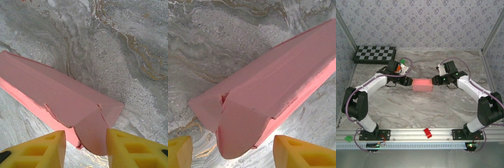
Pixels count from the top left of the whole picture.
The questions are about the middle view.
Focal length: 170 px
Fingers up or down in cam image for the box at (278, 83): up
the box at (278, 83) observed depth: 97 mm
